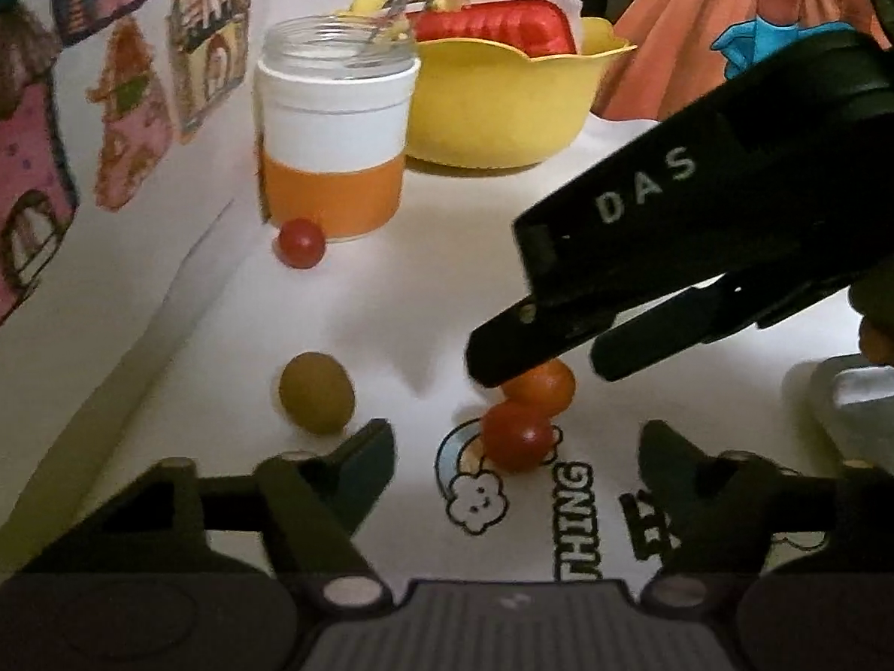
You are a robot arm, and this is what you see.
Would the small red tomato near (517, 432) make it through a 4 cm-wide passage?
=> Yep
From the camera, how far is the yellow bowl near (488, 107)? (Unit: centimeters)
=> 32 cm
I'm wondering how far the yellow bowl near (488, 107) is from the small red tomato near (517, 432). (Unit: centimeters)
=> 21 cm
